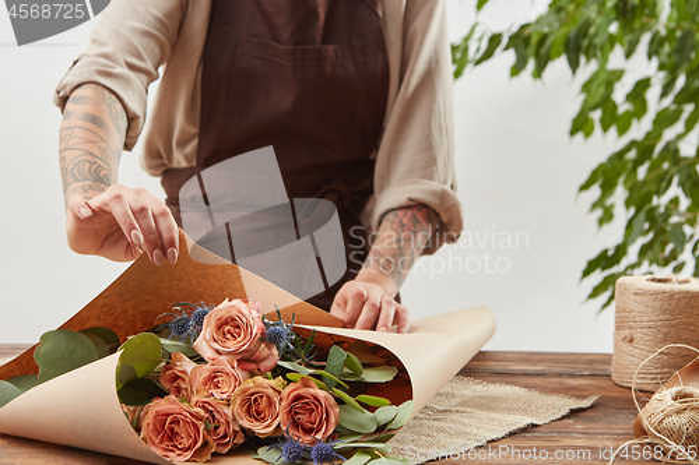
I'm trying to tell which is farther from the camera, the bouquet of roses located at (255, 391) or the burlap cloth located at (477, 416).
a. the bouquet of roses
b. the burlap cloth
b

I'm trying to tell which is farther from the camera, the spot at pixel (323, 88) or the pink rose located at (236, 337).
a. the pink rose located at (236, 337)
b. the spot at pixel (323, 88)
b

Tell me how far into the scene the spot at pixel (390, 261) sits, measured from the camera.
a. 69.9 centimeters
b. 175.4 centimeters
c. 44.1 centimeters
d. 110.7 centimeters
d

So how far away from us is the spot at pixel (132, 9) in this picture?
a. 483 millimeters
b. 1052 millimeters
b

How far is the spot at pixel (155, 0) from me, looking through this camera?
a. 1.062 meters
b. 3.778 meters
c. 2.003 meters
a

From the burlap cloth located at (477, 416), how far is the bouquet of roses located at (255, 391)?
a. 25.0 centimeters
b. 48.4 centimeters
a

